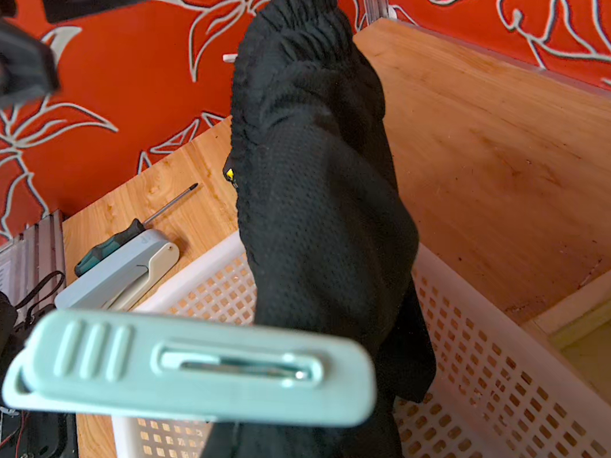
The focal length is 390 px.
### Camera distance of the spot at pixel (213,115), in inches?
Around 29.3 inches.

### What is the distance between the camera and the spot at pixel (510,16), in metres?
0.569 metres.

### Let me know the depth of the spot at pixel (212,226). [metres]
0.546 metres or so.

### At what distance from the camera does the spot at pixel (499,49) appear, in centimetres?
Roughly 61.6 centimetres from the viewpoint.

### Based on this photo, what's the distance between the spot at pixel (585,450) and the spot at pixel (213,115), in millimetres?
~687 millimetres

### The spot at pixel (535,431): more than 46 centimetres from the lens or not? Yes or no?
no

